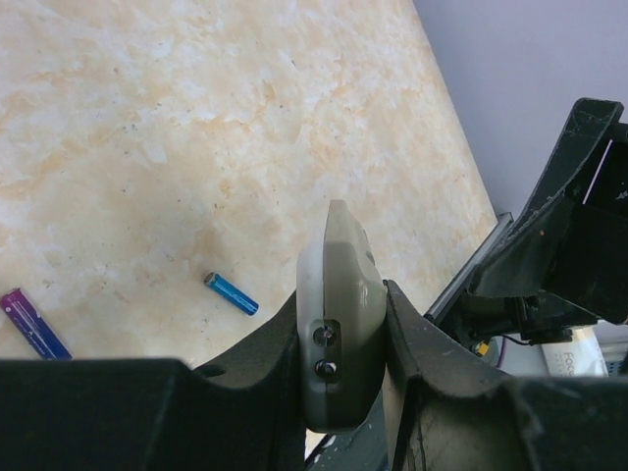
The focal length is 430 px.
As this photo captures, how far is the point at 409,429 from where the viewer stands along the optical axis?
0.08m

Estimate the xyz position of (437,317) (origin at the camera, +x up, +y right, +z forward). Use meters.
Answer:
(-0.098, 0.147, 0.494)

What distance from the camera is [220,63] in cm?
35.0

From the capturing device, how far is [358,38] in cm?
52.4

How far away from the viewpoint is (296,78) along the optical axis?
41.7 centimetres

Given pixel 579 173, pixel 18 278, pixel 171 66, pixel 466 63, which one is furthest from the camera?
pixel 466 63

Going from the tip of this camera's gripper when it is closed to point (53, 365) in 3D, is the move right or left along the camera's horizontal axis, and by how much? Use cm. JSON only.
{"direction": "left", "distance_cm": 3.3}

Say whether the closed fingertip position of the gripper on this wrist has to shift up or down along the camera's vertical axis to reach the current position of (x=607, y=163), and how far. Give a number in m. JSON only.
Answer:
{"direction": "up", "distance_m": 0.056}

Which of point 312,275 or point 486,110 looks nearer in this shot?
point 312,275

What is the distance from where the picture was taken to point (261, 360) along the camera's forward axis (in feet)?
0.26

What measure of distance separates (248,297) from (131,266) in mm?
86

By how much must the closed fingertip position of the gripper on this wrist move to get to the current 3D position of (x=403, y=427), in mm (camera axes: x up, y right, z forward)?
(-21, 6, -60)

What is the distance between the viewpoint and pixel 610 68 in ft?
1.93

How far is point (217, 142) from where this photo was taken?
0.33 m

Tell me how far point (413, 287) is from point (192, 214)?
276 mm

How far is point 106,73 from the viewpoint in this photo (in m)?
0.28

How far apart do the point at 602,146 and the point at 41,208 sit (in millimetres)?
288

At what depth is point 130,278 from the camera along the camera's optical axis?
0.26 m

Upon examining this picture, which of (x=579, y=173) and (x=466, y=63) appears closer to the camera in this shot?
(x=579, y=173)

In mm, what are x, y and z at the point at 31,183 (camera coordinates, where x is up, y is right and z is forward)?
(27, -149, 236)

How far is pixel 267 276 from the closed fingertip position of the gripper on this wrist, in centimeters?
19.1

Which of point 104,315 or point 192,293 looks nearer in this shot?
point 104,315

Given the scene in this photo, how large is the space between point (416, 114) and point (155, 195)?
16.60 inches

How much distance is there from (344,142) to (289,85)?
0.273 ft

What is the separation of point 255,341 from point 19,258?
188 mm

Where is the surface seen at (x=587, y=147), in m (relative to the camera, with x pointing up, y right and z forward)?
(0.042, 0.129, 0.189)

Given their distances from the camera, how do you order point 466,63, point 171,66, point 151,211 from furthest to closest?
point 466,63 → point 171,66 → point 151,211
